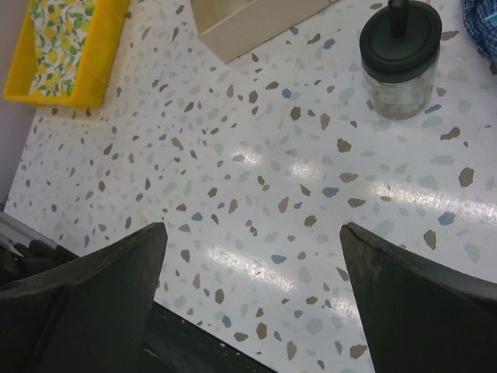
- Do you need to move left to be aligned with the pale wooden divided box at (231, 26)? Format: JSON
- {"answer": true}
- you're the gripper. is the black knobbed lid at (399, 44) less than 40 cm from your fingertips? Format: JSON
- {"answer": true}
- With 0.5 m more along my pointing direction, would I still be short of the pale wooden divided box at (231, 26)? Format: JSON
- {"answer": false}
